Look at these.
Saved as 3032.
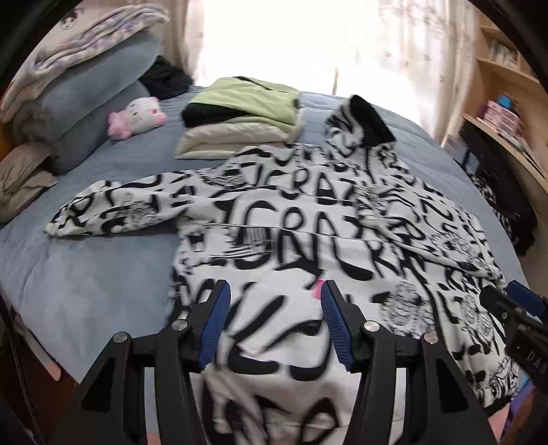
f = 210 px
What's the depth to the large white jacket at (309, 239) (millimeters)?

300mm

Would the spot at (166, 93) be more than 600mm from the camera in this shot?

yes

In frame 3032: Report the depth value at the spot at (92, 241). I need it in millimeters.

266mm

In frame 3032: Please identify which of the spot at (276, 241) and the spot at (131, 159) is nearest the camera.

the spot at (276, 241)

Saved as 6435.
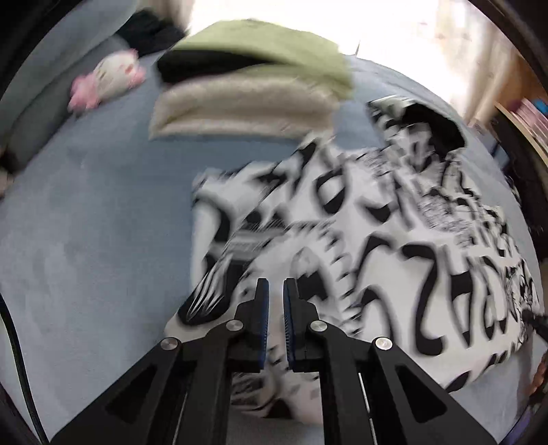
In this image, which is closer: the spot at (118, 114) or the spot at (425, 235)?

the spot at (425, 235)

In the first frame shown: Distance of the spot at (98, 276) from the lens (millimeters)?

227mm

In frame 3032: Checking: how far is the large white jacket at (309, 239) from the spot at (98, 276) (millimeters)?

324mm

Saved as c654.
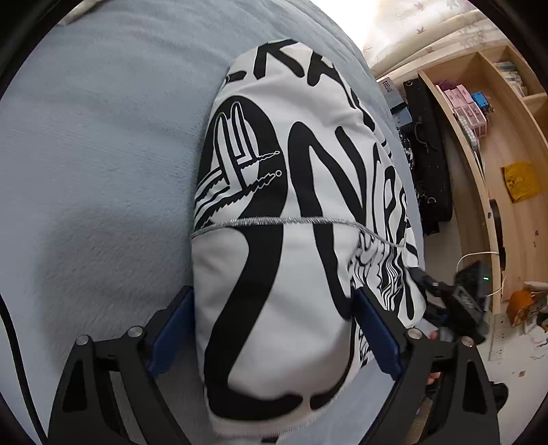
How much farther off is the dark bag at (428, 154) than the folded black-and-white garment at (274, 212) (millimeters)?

571mm

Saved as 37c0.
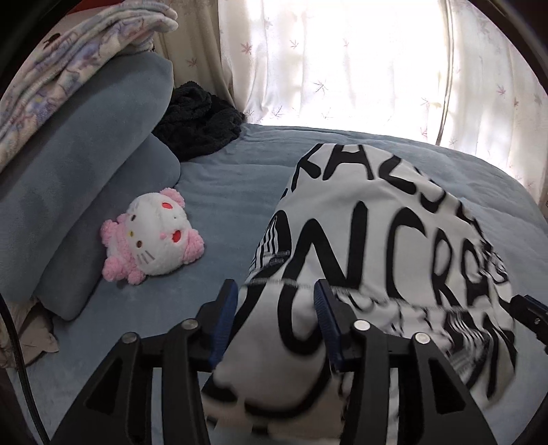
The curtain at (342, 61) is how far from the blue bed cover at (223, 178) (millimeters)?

850mm

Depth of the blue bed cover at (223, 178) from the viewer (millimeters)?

577mm

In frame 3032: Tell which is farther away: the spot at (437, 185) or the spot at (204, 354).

the spot at (437, 185)

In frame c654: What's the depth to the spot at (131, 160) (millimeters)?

92mm

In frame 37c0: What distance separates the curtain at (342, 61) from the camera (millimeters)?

733mm

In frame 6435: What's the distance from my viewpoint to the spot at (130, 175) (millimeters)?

226mm

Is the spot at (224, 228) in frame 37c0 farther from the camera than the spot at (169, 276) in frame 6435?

yes

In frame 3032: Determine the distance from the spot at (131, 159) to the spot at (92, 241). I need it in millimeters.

314mm

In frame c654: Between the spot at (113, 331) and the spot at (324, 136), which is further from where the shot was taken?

the spot at (324, 136)

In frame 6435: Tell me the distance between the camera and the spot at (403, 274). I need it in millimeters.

183mm

